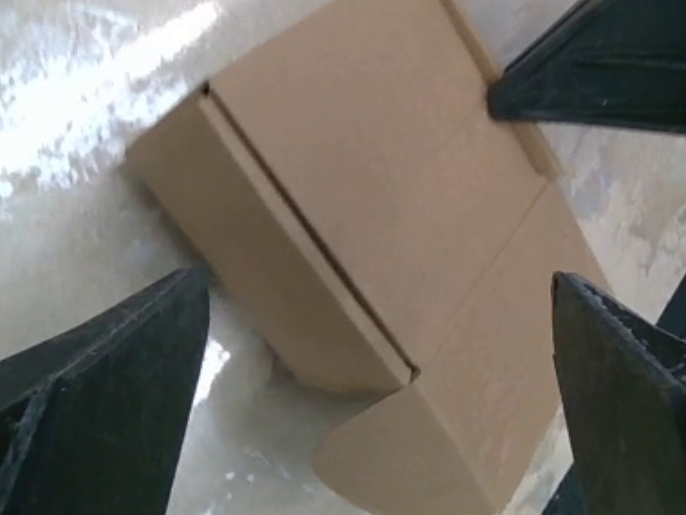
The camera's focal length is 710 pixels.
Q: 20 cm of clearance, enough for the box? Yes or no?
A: Yes
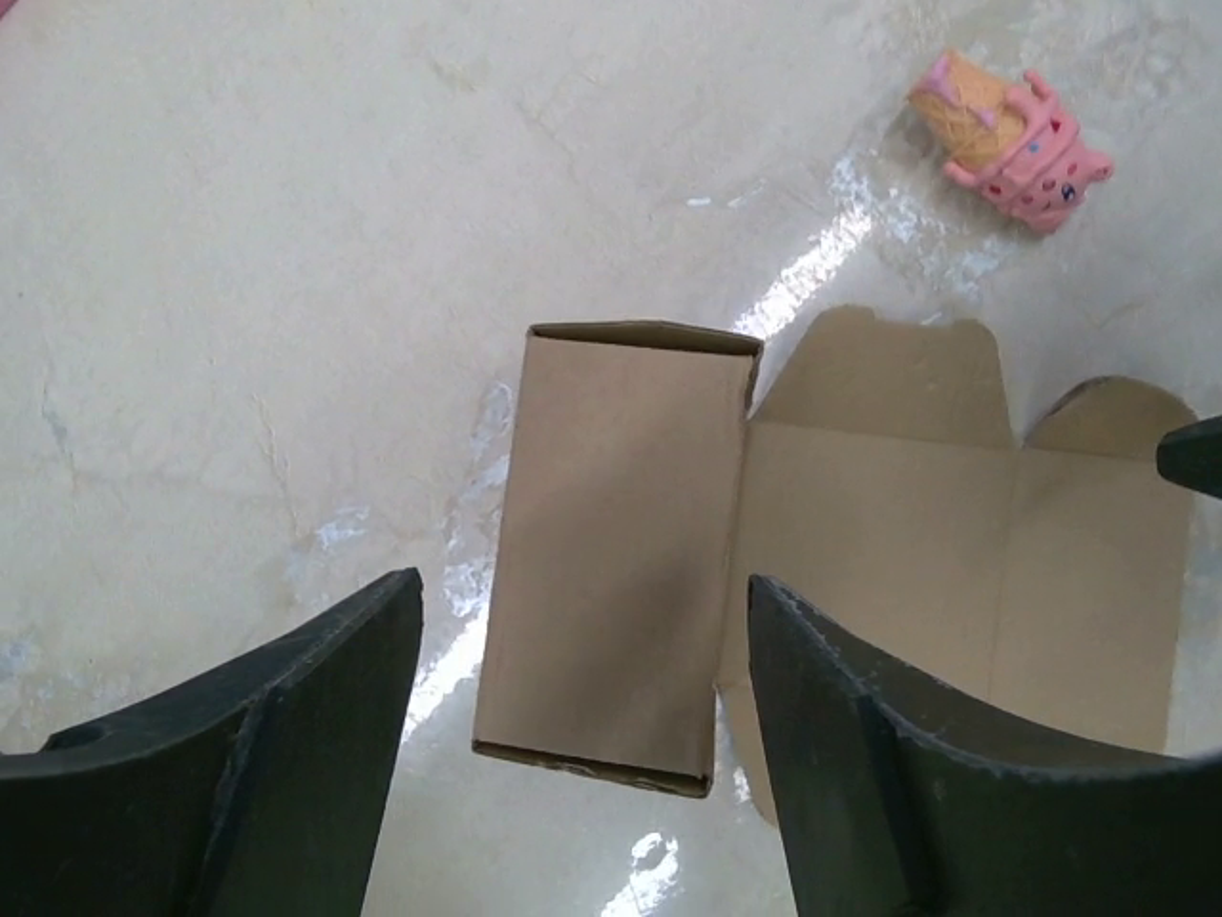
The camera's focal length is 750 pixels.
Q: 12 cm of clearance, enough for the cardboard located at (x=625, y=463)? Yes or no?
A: Yes
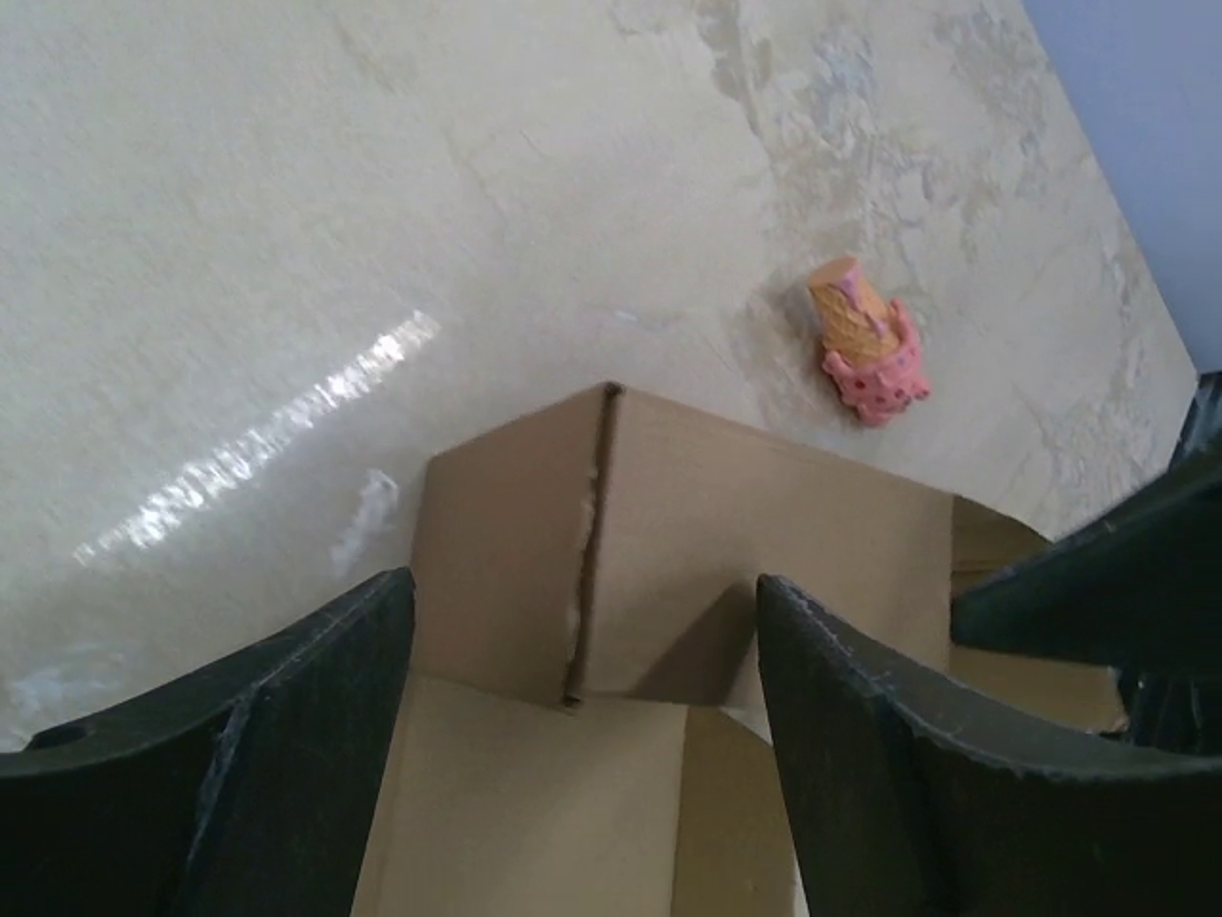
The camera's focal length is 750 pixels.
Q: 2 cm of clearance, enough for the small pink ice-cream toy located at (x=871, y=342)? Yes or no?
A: No
